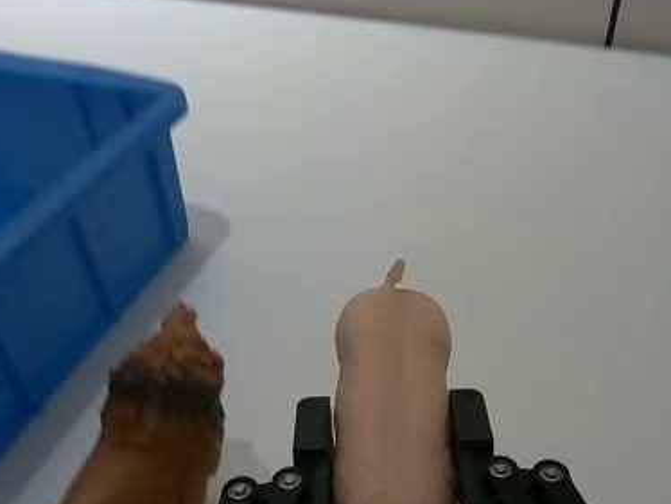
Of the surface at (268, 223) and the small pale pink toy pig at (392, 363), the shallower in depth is the small pale pink toy pig at (392, 363).
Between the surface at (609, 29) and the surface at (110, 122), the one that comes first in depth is the surface at (110, 122).
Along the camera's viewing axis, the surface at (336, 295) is 0.298 m out.
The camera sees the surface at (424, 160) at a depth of 0.370 m.
